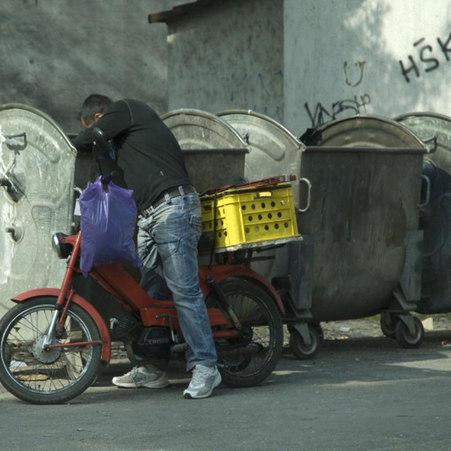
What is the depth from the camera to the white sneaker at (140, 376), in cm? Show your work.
Edges: (111, 380), (168, 380)
True size across the view ≈ 34.2 cm
Apparent size = 168 - 111 = 57 px
Focal length ≈ 1760 px
Depth = focal length · true size / apparent size = 1760 · 34.2 / 57 = 1056.0 cm
